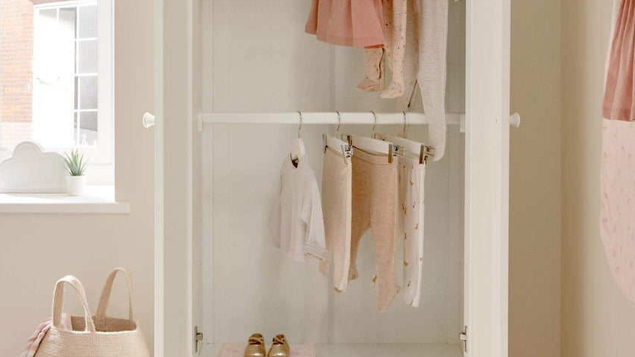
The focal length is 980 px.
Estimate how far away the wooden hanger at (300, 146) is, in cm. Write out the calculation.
Endpoints: (297, 111), (297, 167)
Physical size ≈ 15.0 cm
Size in the image = 167 - 111 = 56 px
Depth = focal length · physical size / size in the image = 980 · 15.0 / 56 = 262.5 cm
